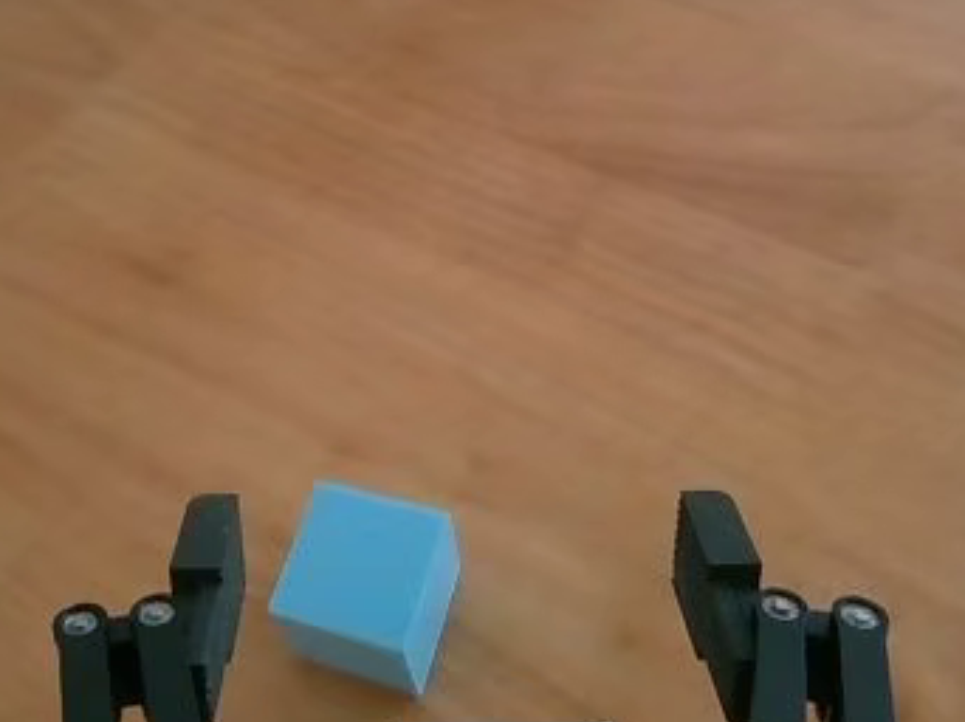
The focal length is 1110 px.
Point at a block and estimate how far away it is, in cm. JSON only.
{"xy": [368, 579], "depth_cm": 22.4}
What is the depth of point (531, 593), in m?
0.25
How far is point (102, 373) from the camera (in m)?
0.30
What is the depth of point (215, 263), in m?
0.32
